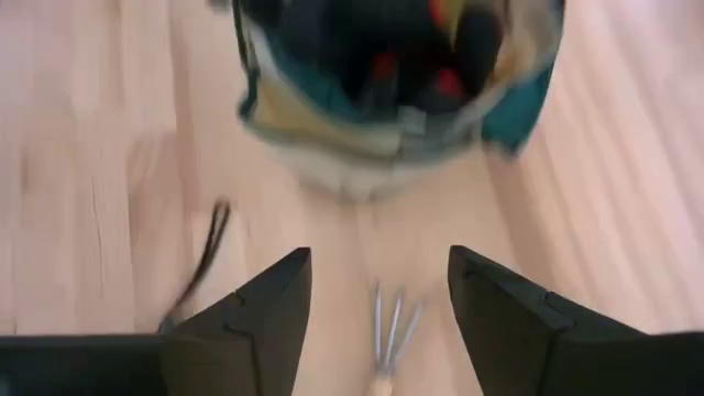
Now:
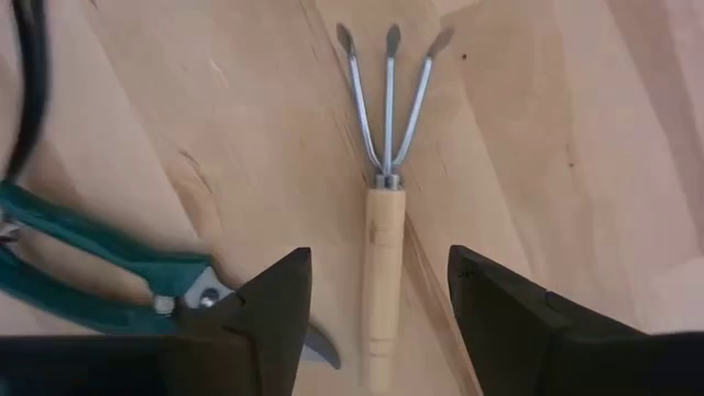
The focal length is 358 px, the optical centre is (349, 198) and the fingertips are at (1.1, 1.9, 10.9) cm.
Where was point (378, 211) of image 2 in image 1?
[375, 393]
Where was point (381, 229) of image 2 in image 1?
out of view
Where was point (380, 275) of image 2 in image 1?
out of view
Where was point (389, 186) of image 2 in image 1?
[386, 372]
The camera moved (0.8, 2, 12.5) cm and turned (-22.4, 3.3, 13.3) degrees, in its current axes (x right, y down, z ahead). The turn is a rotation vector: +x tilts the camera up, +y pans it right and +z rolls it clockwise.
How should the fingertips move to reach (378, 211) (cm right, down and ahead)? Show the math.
Match in image 1: (375, 393)
Lens distortion: small, but the point shifts too little to triangulate reliably
Depth ≈ 15.7 cm
Right of the camera = (x − centre x) × depth / focal length = (378 − 349) × 15.7 / 358 = 1.3 cm
Down from the camera = (y − centre y) × depth / focal length = (211 − 198) × 15.7 / 358 = 0.6 cm
From the fingertips = (right, down, depth) − fingertips = (1.3, 0.6, 15.7) − (1.1, 1.9, 10.9) = (0.2, -1.3, 4.8) cm
Between the fingers? no
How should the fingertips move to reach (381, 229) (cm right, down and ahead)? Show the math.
Match in image 1: out of view, so can't triangulate
Depth ≈ 15.8 cm
Right of the camera = (x − centre x) × depth / focal length = (381 − 349) × 15.8 / 358 = 1.4 cm
Down from the camera = (y − centre y) × depth / focal length = (229 − 198) × 15.8 / 358 = 1.4 cm
From the fingertips = (right, down, depth) − fingertips = (1.4, 1.4, 15.8) − (1.1, 1.9, 10.9) = (0.3, -0.5, 4.9) cm
Between the fingers? no
